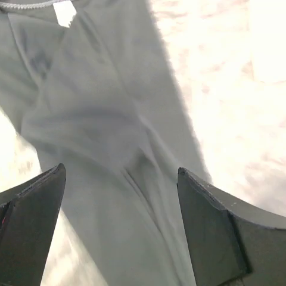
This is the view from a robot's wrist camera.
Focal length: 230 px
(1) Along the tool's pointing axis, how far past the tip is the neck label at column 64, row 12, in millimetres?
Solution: Estimated 210 millimetres.
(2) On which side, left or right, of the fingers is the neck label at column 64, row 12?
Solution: Easy: left.
